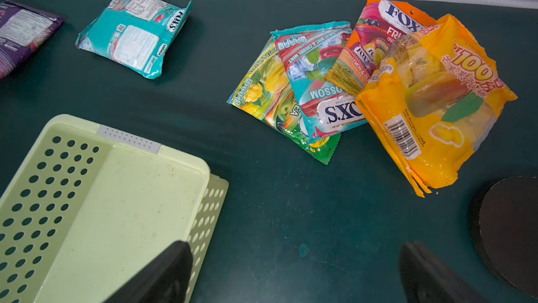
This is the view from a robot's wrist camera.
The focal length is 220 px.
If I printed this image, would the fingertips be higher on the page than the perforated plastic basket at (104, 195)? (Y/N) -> N
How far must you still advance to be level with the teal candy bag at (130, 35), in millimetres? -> roughly 311mm
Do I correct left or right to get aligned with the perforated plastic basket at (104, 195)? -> left
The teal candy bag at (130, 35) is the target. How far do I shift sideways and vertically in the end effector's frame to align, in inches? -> left by 10.3in, up by 2.4in
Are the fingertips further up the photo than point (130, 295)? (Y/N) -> Y
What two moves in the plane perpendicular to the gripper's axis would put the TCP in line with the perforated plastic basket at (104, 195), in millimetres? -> left by 260mm, down by 121mm
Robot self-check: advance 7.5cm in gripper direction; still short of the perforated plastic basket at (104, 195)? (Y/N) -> Y
